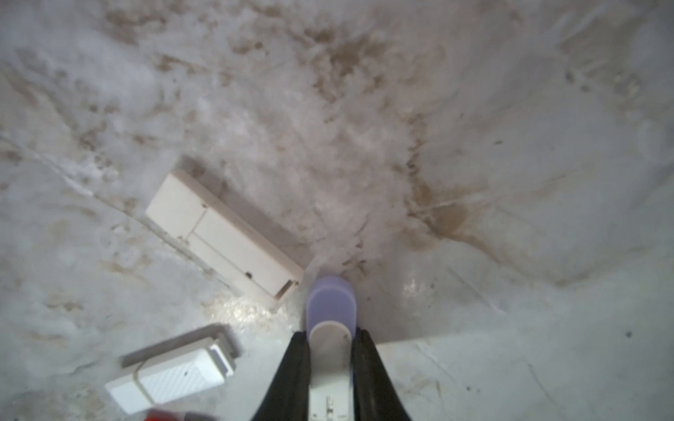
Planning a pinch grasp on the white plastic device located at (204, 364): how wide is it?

1.9 cm

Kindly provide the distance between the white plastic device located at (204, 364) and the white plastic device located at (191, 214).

6.0 cm

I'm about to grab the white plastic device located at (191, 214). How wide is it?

1.9 cm

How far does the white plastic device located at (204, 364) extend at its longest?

5.4 cm

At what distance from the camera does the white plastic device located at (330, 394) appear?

8.5 cm

